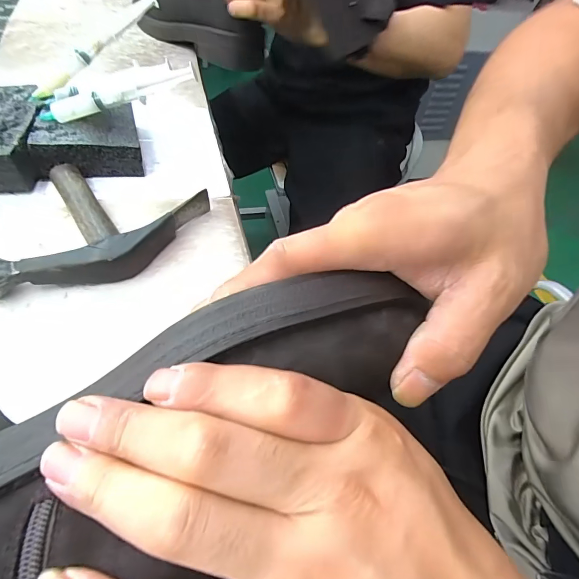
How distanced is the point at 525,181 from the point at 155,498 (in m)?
0.193

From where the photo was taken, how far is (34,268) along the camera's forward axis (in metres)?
0.253

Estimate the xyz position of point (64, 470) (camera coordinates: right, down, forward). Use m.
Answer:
(-0.072, 0.058, 0.120)

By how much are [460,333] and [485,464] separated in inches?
8.64

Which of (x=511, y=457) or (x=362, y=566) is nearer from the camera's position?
(x=362, y=566)

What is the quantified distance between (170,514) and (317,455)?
0.046 m

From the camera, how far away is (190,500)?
104mm

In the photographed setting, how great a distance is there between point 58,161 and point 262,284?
282mm

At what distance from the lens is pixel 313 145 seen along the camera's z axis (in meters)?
0.768

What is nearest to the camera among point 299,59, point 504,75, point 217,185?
point 504,75

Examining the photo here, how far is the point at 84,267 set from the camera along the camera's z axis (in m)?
0.259

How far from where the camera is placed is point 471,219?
0.151 metres

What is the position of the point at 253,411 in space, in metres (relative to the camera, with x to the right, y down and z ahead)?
(-0.011, 0.038, 0.117)

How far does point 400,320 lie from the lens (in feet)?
0.537

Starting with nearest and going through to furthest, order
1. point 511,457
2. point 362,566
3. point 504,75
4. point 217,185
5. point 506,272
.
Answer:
point 362,566 < point 506,272 < point 504,75 < point 511,457 < point 217,185

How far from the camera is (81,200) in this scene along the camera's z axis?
298 millimetres

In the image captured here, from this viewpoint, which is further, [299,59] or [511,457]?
[299,59]

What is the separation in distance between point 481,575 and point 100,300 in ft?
0.853

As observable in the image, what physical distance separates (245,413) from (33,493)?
0.078m

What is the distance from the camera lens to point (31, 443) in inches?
5.19

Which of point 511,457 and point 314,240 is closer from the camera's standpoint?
point 314,240

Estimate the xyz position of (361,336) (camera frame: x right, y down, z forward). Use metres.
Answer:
(0.029, 0.019, 0.153)

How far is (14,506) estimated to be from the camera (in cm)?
12.3
